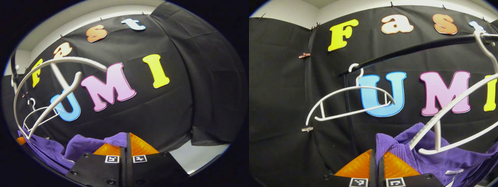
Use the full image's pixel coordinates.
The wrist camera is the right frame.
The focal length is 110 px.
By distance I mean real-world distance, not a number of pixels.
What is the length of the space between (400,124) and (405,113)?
0.086 metres

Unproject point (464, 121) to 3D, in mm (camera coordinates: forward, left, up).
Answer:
(482, -567, -193)

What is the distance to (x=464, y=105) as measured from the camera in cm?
49.2

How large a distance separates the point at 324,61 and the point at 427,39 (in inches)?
32.37

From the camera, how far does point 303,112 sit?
78.3 centimetres

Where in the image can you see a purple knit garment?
[451,160]

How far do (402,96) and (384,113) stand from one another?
0.529 feet

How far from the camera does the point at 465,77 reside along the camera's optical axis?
19.64 inches

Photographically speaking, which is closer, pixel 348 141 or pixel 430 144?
pixel 430 144

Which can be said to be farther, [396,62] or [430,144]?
[396,62]

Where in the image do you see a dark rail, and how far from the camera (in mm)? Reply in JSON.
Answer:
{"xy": [430, 44], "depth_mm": 174}

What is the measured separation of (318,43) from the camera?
32.55 inches

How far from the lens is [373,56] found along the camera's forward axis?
2.330 ft

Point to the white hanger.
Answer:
(464, 111)

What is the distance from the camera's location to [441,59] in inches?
22.87

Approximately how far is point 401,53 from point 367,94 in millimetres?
496

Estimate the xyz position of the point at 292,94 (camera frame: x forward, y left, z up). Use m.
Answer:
(0.705, 0.658, 0.000)

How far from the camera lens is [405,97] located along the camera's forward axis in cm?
64.7

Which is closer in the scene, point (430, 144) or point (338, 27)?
point (430, 144)

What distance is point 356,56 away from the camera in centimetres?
74.0
